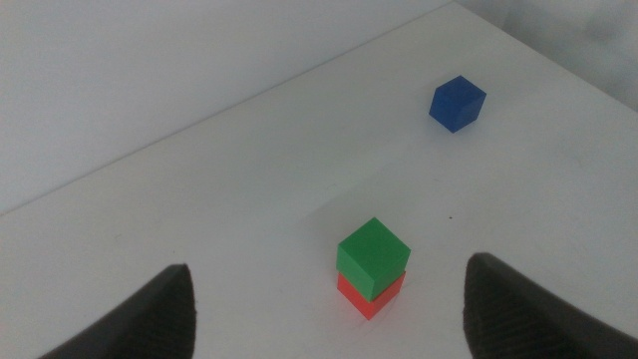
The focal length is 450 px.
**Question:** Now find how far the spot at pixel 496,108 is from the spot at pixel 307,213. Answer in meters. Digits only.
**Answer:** 0.34

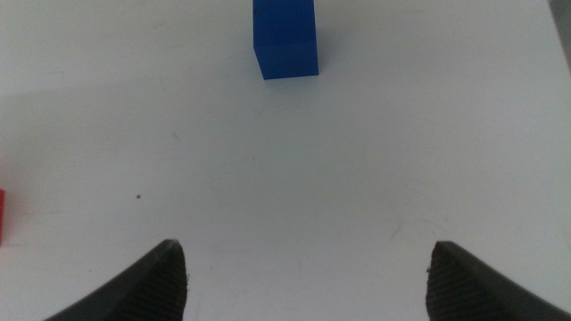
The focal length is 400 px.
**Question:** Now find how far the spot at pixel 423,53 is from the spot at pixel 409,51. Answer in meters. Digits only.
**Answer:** 0.01

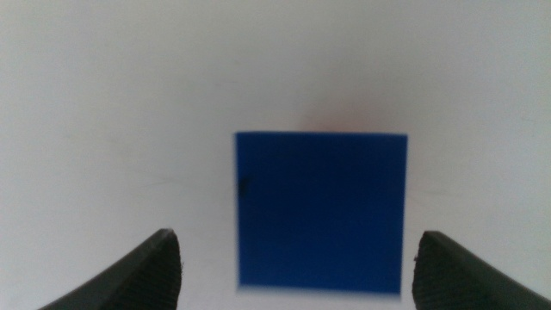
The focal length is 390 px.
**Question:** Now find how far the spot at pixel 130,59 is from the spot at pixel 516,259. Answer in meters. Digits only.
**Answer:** 0.27

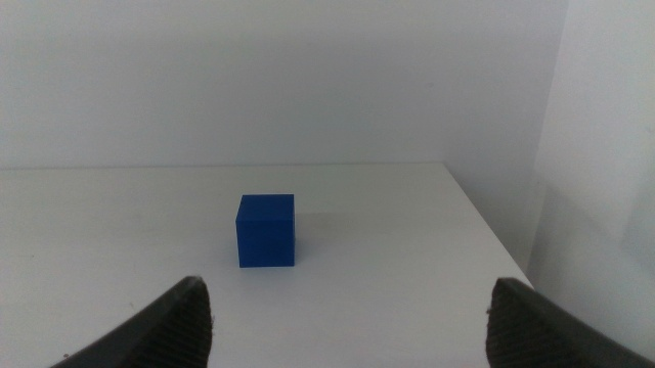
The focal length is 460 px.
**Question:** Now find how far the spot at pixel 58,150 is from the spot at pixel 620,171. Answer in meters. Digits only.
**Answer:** 0.69

